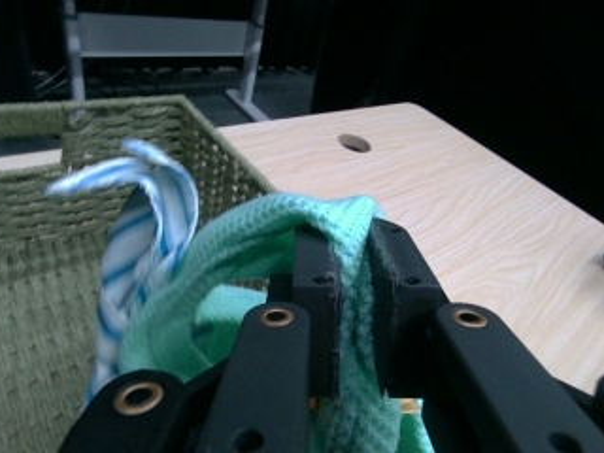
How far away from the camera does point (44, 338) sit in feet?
0.873

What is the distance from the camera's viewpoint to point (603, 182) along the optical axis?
4.039 ft

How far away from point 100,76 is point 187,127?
1883 mm

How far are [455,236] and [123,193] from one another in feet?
1.162

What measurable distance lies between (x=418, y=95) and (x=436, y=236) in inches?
55.38

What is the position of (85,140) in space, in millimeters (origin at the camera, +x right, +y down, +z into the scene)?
(-152, -60, 290)

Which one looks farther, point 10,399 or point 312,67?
point 312,67

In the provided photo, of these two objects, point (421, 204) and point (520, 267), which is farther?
point (421, 204)

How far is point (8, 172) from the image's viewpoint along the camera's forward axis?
280mm

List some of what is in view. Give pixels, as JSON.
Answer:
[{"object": "blue-striped cloth", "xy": [142, 218]}]

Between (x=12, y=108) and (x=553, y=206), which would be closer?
(x=12, y=108)

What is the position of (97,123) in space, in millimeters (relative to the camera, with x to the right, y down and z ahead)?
(-142, -72, 287)

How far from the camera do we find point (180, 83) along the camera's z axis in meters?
2.092

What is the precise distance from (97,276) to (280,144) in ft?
0.961

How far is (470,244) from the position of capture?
1.535 feet

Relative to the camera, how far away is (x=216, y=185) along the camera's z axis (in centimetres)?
30.8

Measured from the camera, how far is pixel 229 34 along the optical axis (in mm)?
1840

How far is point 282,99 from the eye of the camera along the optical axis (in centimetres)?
222.1
